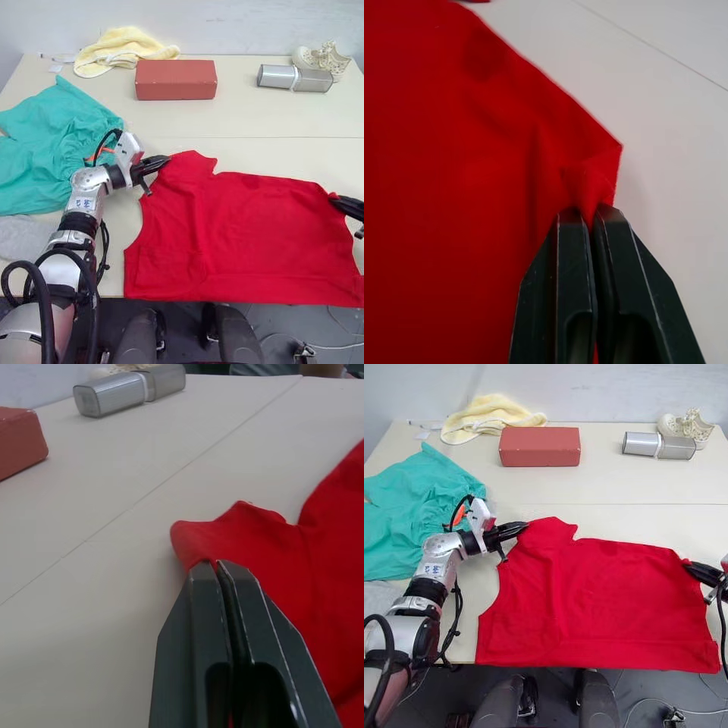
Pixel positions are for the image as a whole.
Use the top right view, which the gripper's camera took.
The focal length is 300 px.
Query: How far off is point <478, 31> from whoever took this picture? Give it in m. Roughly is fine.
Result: Somewhere near 0.21 m.
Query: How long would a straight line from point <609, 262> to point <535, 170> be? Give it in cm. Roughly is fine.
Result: Somewhere around 7 cm.
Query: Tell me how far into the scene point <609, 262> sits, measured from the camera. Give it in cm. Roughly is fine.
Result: 6 cm, roughly.
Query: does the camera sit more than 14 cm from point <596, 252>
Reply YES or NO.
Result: NO
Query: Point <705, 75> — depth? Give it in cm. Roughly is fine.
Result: Close to 25 cm.
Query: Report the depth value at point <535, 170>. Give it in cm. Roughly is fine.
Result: I'd estimate 13 cm.
